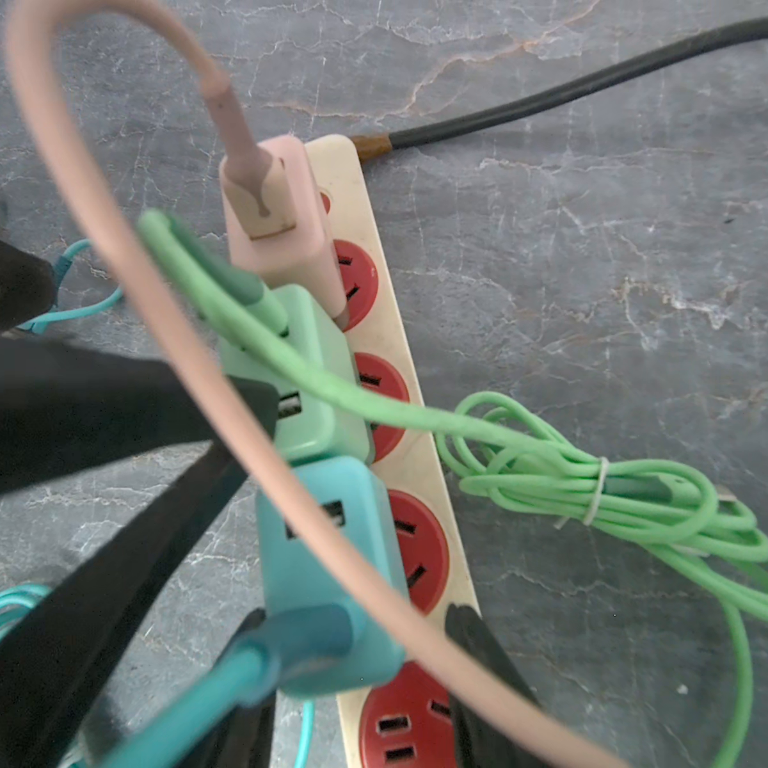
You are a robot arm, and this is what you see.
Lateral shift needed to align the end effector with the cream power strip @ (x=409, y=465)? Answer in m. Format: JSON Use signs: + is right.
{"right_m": 0.015}
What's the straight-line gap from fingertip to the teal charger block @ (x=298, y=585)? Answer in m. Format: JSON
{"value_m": 0.022}
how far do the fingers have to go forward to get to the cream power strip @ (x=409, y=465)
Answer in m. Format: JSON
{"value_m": 0.050}
